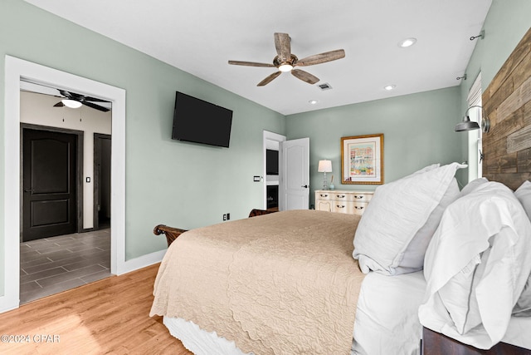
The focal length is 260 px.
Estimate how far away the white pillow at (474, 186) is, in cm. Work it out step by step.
Edge pixels: (459, 197), (487, 179)
Real span ≈ 17.2 cm
Span in pixels = sqrt((487 - 459)^2 + (197 - 179)^2) = 33 px
Distance from the camera = focal length * real span / span in pixels = 260 * 17.2 / 33 = 135.5 cm
